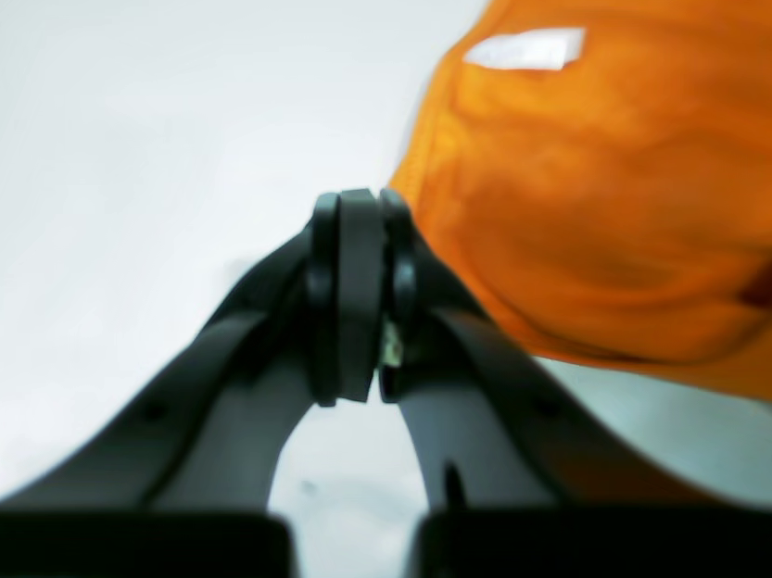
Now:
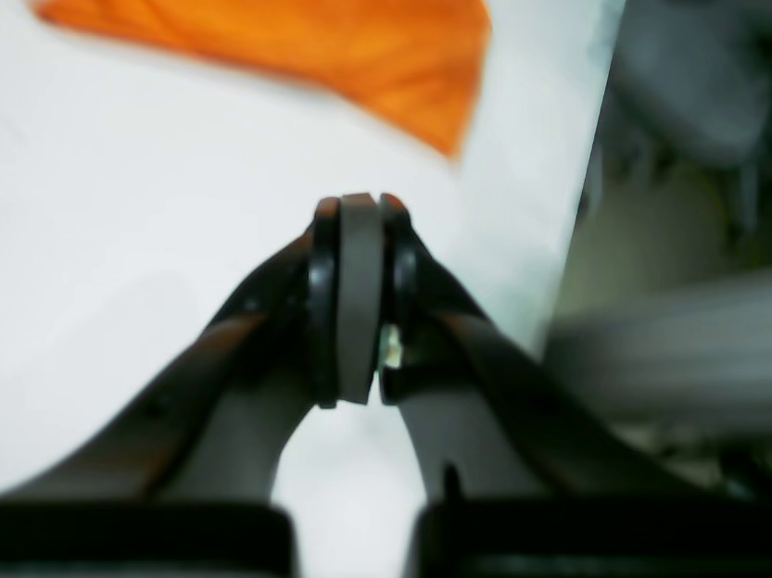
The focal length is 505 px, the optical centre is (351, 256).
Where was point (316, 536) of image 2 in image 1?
out of view
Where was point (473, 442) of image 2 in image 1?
on the gripper
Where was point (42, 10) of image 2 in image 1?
hidden
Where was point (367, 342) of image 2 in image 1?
on the gripper
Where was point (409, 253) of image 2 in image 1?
on the gripper
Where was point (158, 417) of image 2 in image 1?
on the gripper
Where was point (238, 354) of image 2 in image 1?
on the gripper
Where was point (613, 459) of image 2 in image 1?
on the gripper
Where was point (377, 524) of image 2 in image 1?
out of view
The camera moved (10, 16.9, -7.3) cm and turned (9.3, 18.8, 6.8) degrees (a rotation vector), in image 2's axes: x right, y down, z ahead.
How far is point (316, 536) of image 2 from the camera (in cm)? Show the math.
Match in image 1: out of view, so can't triangulate
Depth by eye: about 24.3 cm
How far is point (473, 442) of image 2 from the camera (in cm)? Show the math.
Match in image 1: it moves with the camera, so can't triangulate
Depth by eye: about 7.2 cm
